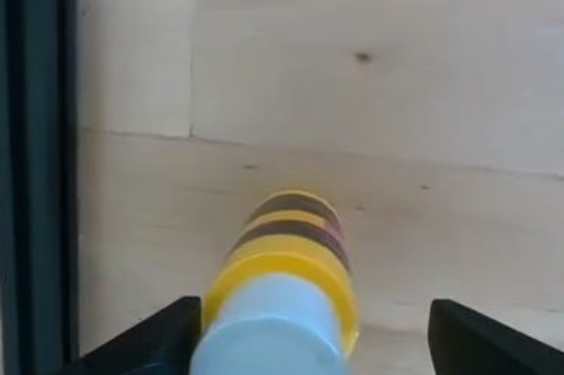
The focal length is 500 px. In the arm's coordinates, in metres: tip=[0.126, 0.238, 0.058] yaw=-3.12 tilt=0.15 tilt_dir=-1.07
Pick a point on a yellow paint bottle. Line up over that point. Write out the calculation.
Yellow paint bottle: at (268, 374)
Going straight down, the gripper lands at: (314, 319)
Offset right in the picture ≈ -0.008 m
Offset up in the picture ≈ 0.001 m
Picture right, in the arm's axes = (cos(yaw), sin(yaw)) = (cos(-3.12), sin(-3.12)) = (-1.000, -0.022)
Picture up, in the arm's axes = (-sin(yaw), cos(yaw)) = (0.022, -1.000)
Move = offset right · picture right + offset up · picture up = -0.008 · (-1.000, -0.022) + 0.001 · (0.022, -1.000) = (0.008, -0.001) m
Target = tip + move = (0.126, 0.238) + (0.008, -0.001) = (0.134, 0.237) m
Length of the move = √(0.008² + (-0.001)²) = 0.008 m
Lined up before moving (within 0.02 m)? 0.008 < 0.02, so yes
